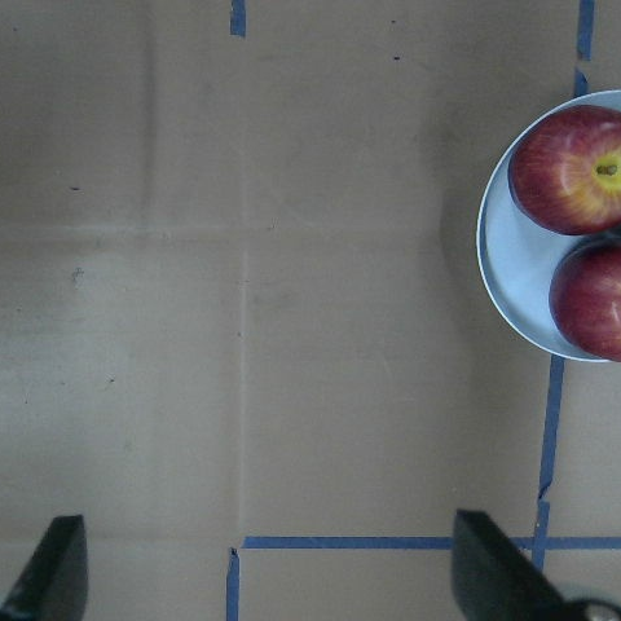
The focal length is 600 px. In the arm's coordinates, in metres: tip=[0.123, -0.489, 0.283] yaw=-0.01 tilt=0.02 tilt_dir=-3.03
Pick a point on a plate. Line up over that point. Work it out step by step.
Plate: pixel (519, 252)
Where the gripper would land: (246, 354)
Gap right in the image ~ 0.191 m
Gap up in the image ~ 0.071 m
Image right, in the arm's axes = (cos(yaw), sin(yaw)) = (cos(-0.01), sin(-0.01)) = (1.000, -0.010)
Image up, in the arm's axes = (-sin(yaw), cos(yaw)) = (0.010, 1.000)
Move = gap right * image right + gap up * image up = 0.191 * (1.000, -0.010) + 0.071 * (0.010, 1.000) = (0.192, 0.069) m
Target = tip + move = (0.123, -0.489) + (0.192, 0.069) = (0.315, -0.420) m
Length of the move = sqrt(0.192**2 + 0.069**2) = 0.204 m
Lined up already (within 0.02 m)? 0.204 >= 0.02, so no
